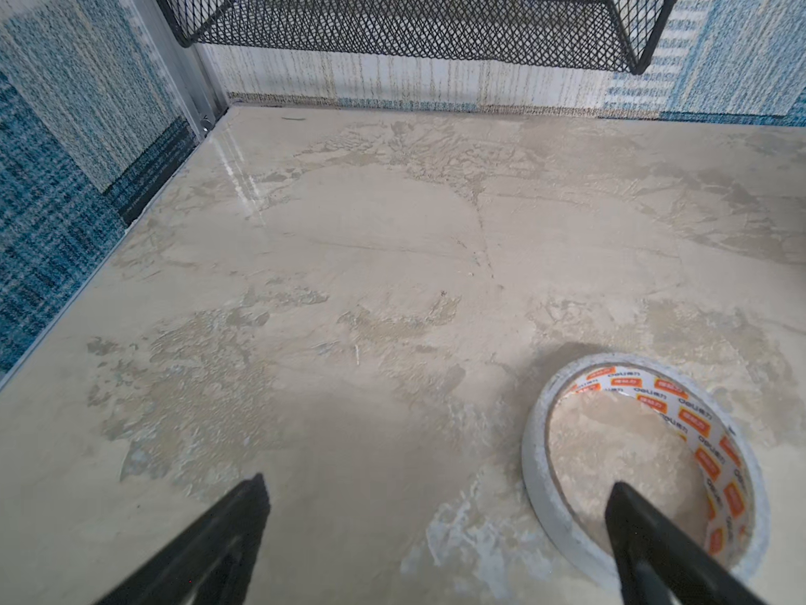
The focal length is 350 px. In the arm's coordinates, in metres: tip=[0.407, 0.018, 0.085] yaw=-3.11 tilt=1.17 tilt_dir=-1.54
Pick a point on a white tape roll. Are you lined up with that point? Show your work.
White tape roll: pixel (537, 464)
Going straight down, the gripper lands at: (431, 544)
Offset right in the image: about 0.043 m
Offset up in the image: about 0.022 m
Image right, in the arm's axes = (cos(yaw), sin(yaw)) = (cos(-3.11), sin(-3.11)) = (-1.000, -0.032)
Image up, in the arm's axes = (-sin(yaw), cos(yaw)) = (0.032, -1.000)
Move = offset right * image right + offset up * image up = 0.043 * (-1.000, -0.032) + 0.022 * (0.032, -1.000) = (-0.042, -0.023) m
Goal = tip + move = (0.407, 0.018) + (-0.042, -0.023) = (0.365, -0.005) m
Length of the move = sqrt((-0.042)^2 + (-0.023)^2) = 0.048 m
Lined up (within 0.02 m)? 0.048 >= 0.02, so no
